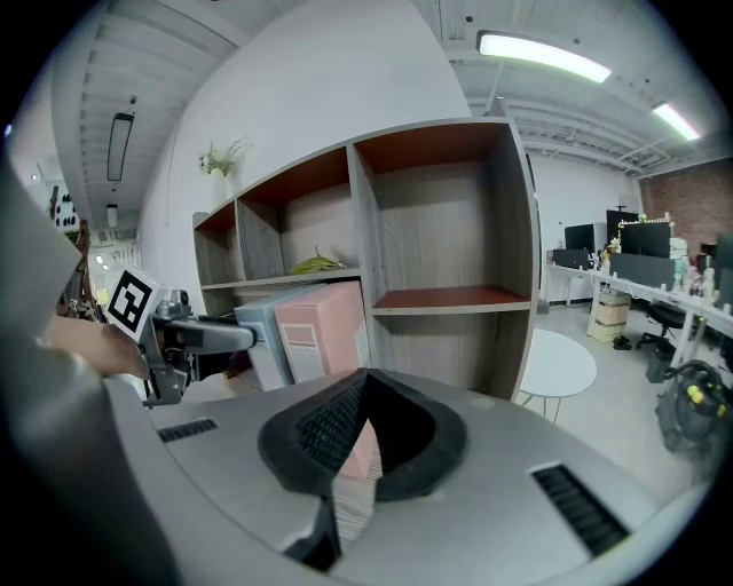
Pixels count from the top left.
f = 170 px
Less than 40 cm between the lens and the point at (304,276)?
yes
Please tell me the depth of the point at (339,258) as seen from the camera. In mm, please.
415 mm
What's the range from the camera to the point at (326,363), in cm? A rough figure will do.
18 cm
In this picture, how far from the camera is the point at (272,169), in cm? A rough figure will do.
43 cm
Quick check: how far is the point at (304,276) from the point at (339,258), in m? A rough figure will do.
0.13 m
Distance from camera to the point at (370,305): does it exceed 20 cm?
yes
